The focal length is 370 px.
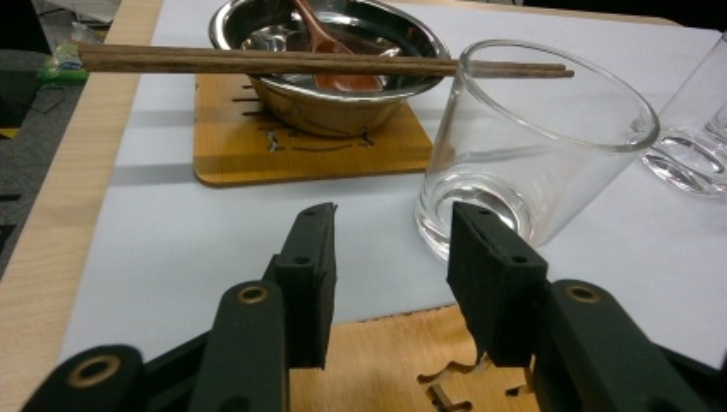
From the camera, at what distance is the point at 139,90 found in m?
0.236

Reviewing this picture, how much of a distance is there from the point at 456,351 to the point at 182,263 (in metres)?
0.119

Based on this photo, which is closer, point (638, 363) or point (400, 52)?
point (638, 363)

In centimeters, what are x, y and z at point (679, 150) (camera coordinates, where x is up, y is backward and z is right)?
(3.8, -24.5, 21.1)

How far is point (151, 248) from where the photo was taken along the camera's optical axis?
6.36 inches

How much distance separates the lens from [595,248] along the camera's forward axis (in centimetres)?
20.4

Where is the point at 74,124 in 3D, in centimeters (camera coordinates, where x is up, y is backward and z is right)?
(5.2, -23.2, -18.2)

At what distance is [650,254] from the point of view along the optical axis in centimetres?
20.7

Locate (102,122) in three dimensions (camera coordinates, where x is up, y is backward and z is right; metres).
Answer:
(0.054, -0.238, -0.168)

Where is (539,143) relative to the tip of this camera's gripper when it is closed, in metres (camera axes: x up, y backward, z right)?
(0.028, -0.008, 0.048)

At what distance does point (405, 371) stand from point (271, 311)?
87mm

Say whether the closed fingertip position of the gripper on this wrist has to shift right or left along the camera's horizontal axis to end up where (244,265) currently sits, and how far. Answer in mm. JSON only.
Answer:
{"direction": "left", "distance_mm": 61}

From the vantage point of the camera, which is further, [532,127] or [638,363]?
[532,127]

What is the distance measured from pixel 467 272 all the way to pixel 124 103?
263 millimetres

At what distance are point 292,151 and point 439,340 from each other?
12.9cm

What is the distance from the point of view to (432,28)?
373mm

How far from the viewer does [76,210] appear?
191 millimetres

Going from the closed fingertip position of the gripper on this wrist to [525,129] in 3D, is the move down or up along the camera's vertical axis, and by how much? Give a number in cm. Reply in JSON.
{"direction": "up", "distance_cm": 3.2}

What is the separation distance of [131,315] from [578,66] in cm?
20.9

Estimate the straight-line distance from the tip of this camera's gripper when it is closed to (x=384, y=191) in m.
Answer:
0.095

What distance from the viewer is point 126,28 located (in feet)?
1.055

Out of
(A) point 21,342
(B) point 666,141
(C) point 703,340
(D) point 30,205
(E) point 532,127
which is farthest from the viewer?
(D) point 30,205

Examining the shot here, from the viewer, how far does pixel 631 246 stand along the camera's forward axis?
21.0cm

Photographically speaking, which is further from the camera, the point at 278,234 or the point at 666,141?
the point at 666,141

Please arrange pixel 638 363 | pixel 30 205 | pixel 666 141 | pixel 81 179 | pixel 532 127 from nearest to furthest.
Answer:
pixel 638 363 < pixel 532 127 < pixel 81 179 < pixel 666 141 < pixel 30 205

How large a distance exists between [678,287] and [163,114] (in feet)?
0.998

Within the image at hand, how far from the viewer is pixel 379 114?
0.698 feet
